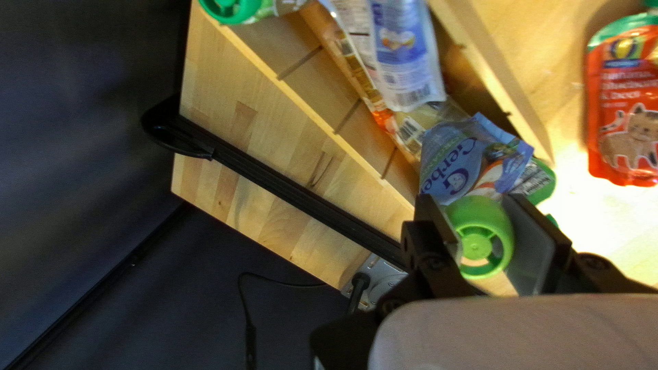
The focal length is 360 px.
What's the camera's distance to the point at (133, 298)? 76.1 cm
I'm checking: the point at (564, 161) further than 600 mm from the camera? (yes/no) no
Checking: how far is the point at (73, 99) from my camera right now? 48.3 cm
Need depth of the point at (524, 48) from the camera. 29.1 cm
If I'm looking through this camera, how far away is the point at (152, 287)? 78.7 cm
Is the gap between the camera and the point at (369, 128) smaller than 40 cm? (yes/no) yes
